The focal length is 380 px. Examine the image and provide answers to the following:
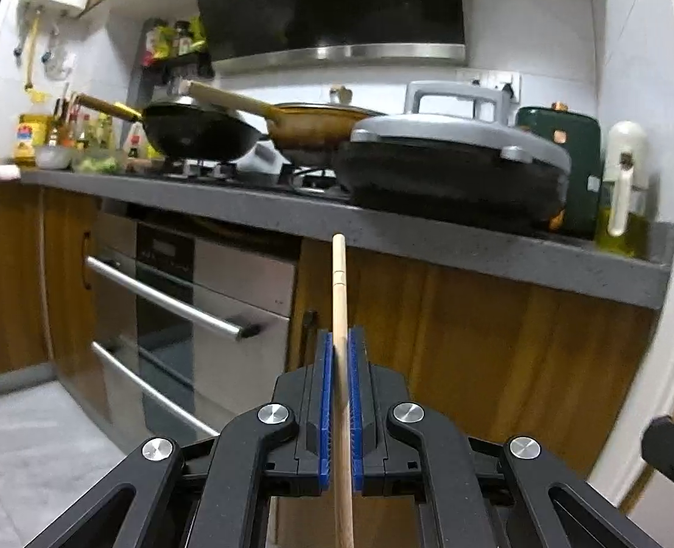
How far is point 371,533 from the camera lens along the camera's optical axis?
0.511 m

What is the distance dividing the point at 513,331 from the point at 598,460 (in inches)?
7.77

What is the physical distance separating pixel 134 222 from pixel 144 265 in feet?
0.296

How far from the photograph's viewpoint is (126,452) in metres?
0.890

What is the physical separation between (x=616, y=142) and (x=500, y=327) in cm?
25.3

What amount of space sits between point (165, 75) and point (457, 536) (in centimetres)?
172.3

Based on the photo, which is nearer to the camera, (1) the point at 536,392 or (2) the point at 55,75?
(1) the point at 536,392

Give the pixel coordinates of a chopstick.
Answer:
(341, 334)

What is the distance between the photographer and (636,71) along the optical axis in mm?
384

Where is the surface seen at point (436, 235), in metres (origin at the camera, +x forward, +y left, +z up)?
(0.378, -0.103, 0.039)

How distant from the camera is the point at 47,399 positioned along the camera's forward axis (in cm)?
100.1

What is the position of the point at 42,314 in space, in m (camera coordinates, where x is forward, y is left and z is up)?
(1.039, 1.055, -0.167)

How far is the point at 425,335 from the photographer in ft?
1.397

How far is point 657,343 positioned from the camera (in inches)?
9.85

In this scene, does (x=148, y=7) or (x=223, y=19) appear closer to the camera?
(x=223, y=19)

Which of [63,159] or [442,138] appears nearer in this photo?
[442,138]

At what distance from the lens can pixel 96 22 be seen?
1179 millimetres

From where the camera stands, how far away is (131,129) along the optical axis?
136.5cm
